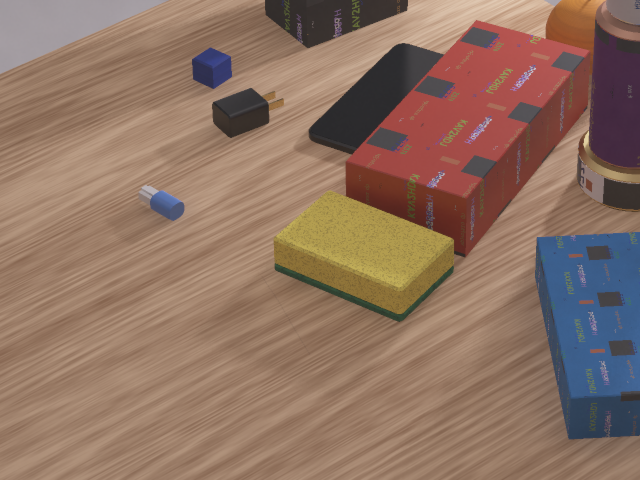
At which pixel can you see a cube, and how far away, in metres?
(212, 68), 2.005 metres

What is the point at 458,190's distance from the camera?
1.807 m

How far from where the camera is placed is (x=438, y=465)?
165.4cm

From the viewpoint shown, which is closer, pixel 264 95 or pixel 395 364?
pixel 395 364

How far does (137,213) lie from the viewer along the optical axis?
6.187ft

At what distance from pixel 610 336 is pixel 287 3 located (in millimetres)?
507

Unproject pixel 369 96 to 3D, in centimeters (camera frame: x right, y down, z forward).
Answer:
(4.0, -11.6, 199.2)

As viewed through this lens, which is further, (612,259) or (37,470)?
(612,259)

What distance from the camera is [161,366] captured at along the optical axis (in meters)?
1.741

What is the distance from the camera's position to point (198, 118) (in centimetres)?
198.6

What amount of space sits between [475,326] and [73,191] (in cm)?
34.8

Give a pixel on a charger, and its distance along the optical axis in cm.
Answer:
(243, 111), 195.5 cm

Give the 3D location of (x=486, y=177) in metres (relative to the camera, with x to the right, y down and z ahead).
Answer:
(0.123, -0.046, 1.824)

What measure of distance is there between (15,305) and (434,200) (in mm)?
316

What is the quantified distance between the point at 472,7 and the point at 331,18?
131 mm

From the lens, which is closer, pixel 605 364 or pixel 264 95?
pixel 605 364

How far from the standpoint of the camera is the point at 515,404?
170.1cm

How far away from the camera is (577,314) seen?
1.718 metres

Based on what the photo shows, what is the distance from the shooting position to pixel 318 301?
1.796 meters
